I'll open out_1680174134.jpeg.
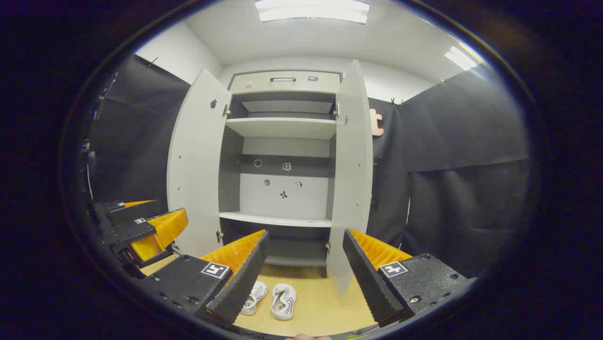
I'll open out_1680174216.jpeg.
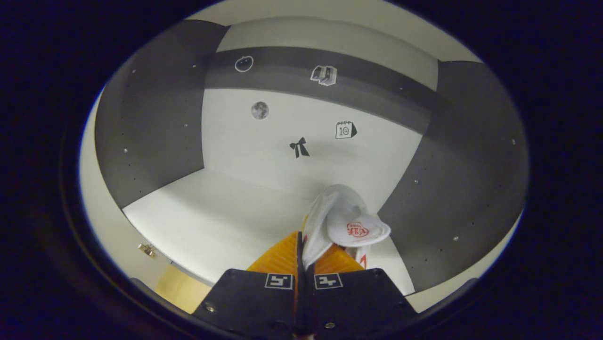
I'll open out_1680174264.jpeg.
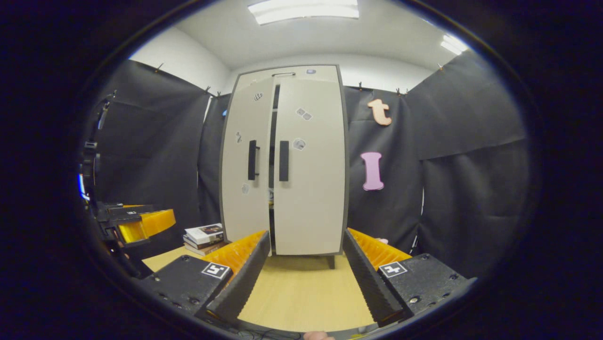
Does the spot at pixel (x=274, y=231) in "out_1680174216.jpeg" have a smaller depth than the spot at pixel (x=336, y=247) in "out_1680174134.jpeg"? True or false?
true
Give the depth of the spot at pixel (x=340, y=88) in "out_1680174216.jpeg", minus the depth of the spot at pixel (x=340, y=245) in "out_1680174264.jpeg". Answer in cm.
-30.4
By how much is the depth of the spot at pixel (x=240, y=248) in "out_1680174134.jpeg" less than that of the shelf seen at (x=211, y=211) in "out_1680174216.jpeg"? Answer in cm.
12.2
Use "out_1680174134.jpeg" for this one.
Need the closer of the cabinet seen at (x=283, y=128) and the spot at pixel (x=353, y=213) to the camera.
spot at pixel (x=353, y=213)
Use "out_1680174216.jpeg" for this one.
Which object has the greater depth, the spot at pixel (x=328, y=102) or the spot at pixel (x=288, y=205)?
spot at pixel (x=288, y=205)
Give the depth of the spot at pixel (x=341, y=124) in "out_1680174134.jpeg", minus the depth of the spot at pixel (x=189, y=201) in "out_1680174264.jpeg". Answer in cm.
-39.6
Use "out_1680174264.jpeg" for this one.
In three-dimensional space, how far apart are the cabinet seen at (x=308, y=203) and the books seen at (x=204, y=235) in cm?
57.5
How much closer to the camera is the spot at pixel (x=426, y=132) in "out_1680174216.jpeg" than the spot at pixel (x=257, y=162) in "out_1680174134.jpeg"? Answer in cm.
62.5
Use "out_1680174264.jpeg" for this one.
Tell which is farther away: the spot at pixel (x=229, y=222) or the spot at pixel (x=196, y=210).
spot at pixel (x=196, y=210)
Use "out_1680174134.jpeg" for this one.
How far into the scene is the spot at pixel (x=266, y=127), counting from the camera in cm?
67.1
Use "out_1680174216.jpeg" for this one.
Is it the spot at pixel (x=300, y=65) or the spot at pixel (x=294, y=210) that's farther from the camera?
spot at pixel (x=294, y=210)
